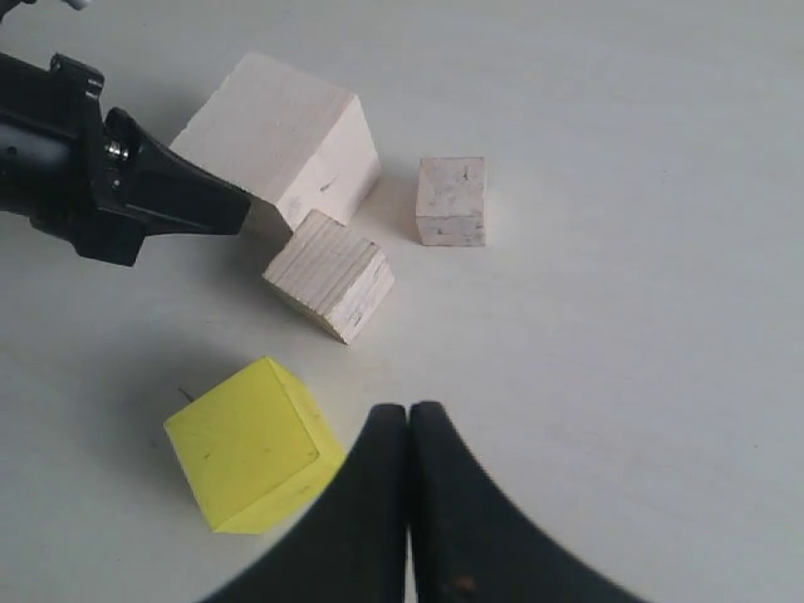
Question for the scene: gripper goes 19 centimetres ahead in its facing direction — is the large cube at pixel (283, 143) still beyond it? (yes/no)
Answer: Yes
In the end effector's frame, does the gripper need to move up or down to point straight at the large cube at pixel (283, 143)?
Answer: Up
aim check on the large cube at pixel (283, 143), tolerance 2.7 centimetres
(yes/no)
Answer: No
